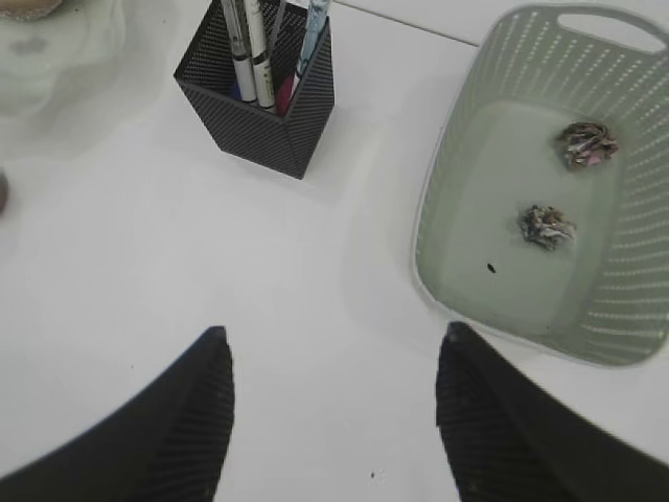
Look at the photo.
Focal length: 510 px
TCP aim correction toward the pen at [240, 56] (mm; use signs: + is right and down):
-53, -39
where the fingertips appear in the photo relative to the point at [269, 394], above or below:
above
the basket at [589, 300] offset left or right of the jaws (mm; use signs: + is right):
+182
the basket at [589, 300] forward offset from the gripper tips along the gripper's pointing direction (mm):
202
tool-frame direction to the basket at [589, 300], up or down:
down
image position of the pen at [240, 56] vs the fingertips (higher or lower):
higher
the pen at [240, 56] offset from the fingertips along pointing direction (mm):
246
